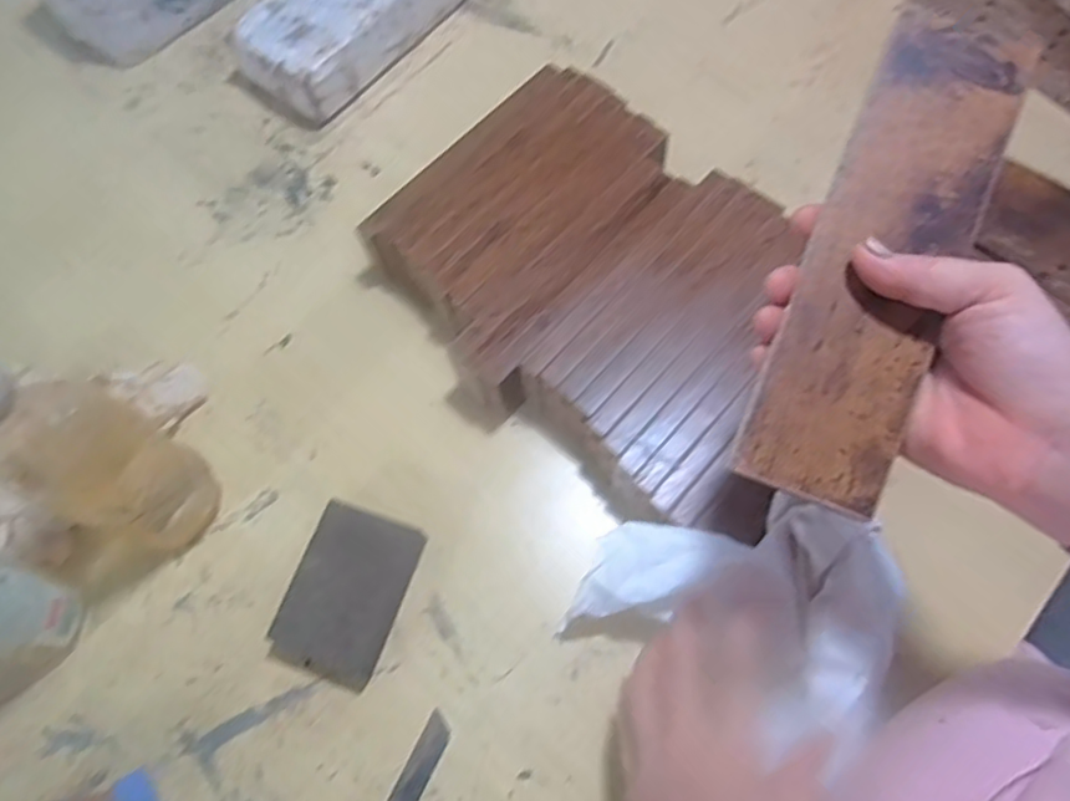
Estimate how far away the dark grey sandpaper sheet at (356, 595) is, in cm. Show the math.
Edges: (381, 515), (315, 674)
Real span ≈ 11.4 cm
Span in the image = √((381 − 315)² + (674 − 515)²) = 172 px
Focal length ≈ 730 px
Distance from the camera = focal length × real span / span in the image = 730 × 11.4 / 172 = 48.4 cm
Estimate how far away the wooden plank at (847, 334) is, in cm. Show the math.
Edges: (969, 25), (796, 495)
Real span ≈ 21.0 cm
Span in the image = √((969 − 796)² + (495 − 25)²) = 501 px
Distance from the camera = focal length × real span / span in the image = 730 × 21.0 / 501 = 30.6 cm
